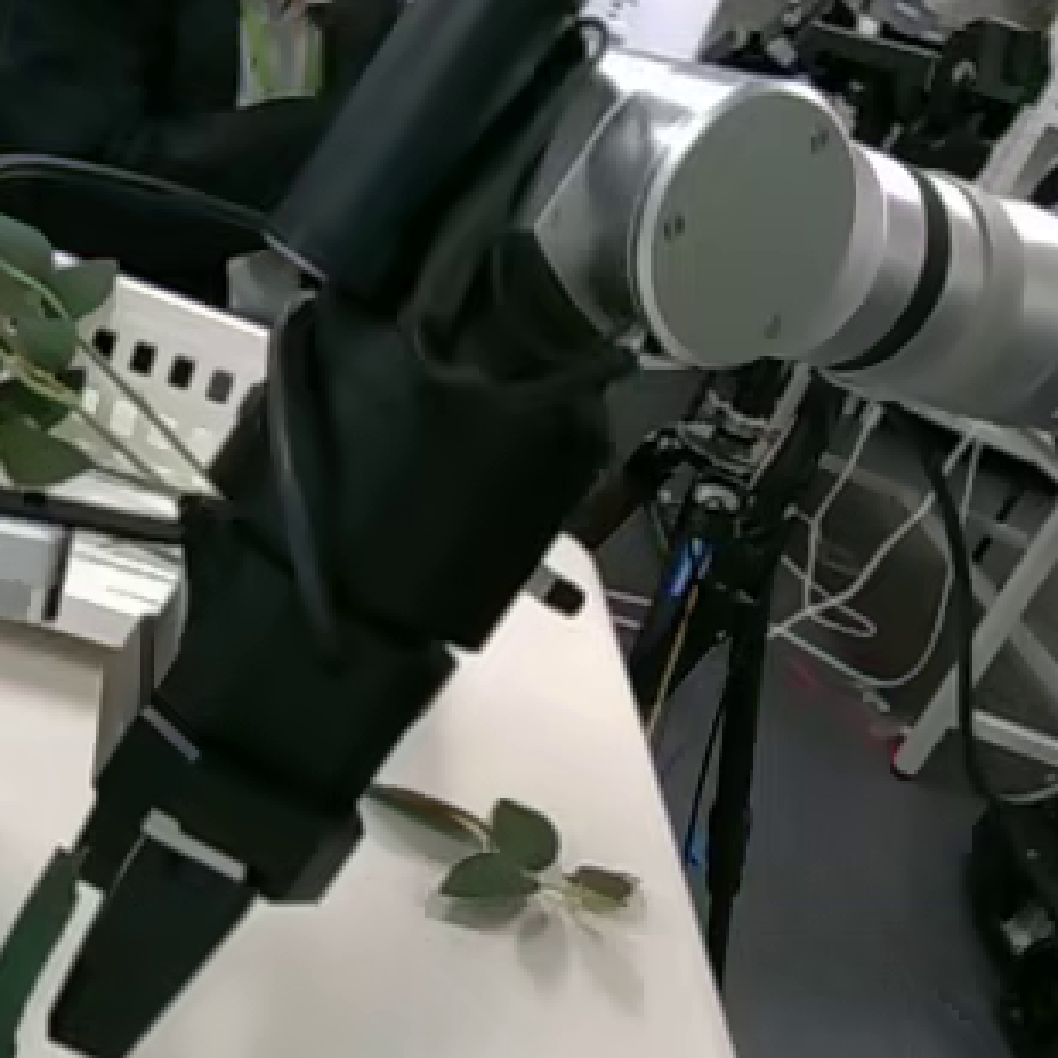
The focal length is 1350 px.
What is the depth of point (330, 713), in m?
0.324
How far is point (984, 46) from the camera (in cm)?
101.7
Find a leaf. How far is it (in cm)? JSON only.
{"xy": [522, 833], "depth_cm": 66.1}
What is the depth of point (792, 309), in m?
0.320
